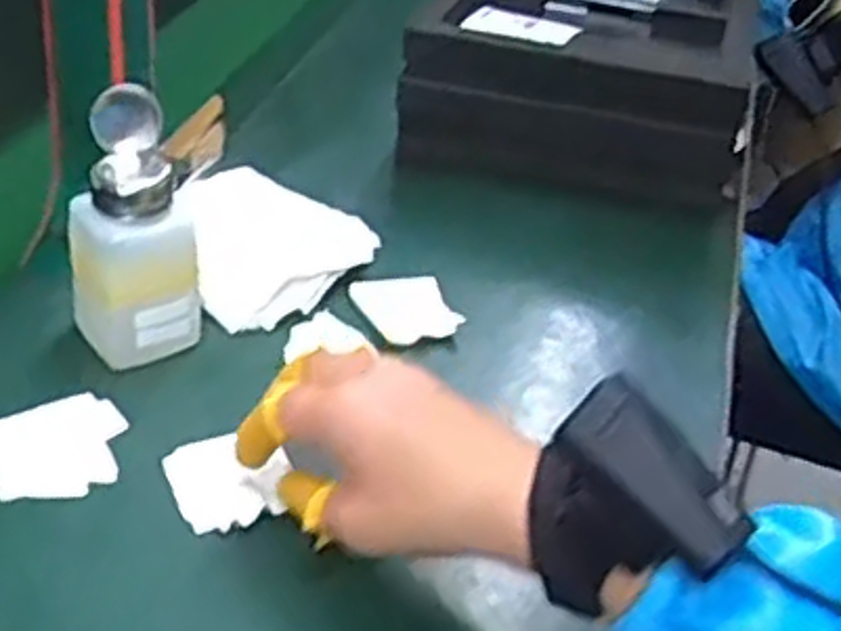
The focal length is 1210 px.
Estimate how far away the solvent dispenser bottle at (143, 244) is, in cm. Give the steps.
Edge pixels: (118, 83), (139, 368)
Real size: about 14.3 cm
Size in pixels = sqrt((139 - 118)^2 + (368 - 83)^2) = 286 px
Distance = focal length * real size / size in pixels = 1210 * 14.3 / 286 = 60.5 cm
